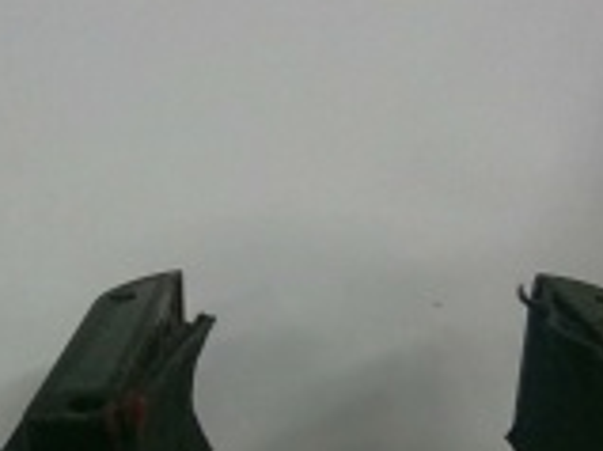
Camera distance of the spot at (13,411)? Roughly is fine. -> 12 centimeters
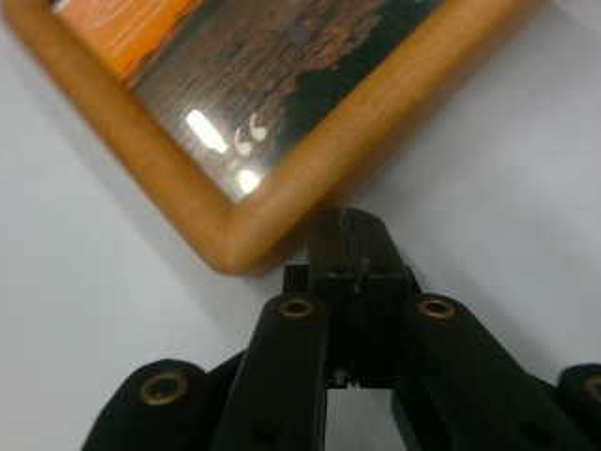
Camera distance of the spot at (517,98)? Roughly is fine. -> 13 centimeters
